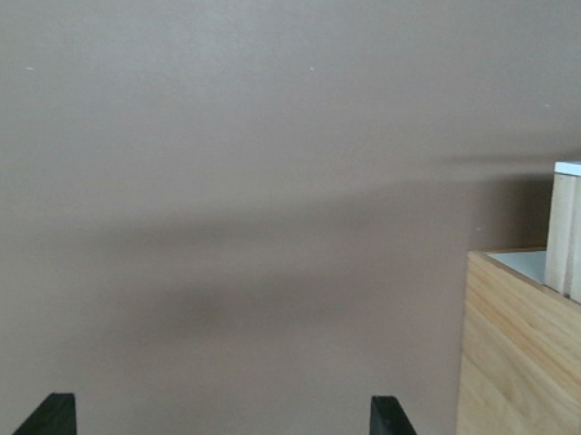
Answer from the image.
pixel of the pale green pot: Not in the image.
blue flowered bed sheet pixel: Can't see any blue flowered bed sheet.
